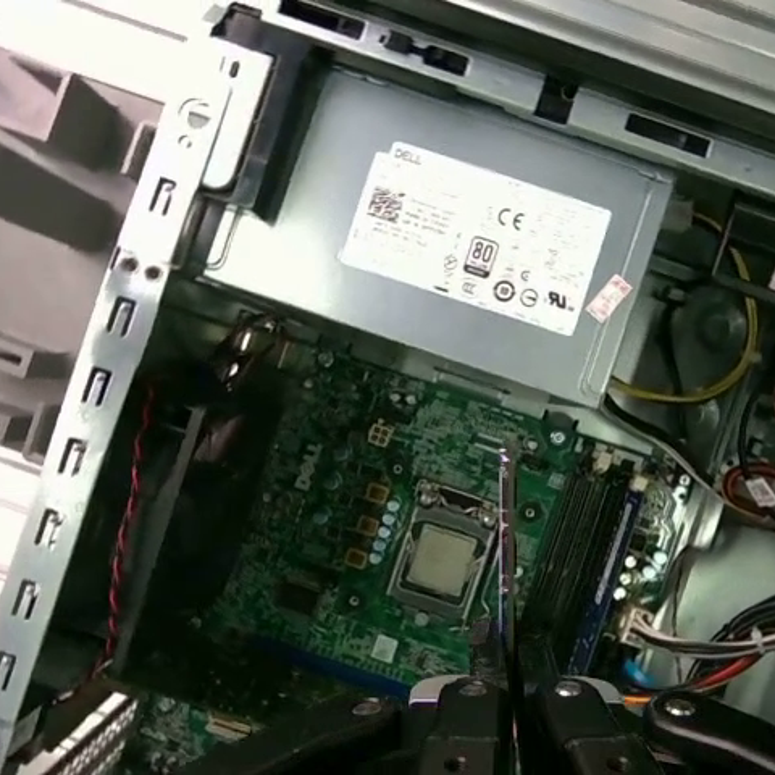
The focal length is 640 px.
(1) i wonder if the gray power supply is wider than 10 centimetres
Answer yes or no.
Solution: no
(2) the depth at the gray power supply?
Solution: 20.4 centimetres
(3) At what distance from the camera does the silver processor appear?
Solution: 33.9 centimetres
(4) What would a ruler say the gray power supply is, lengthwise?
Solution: 11.5 centimetres
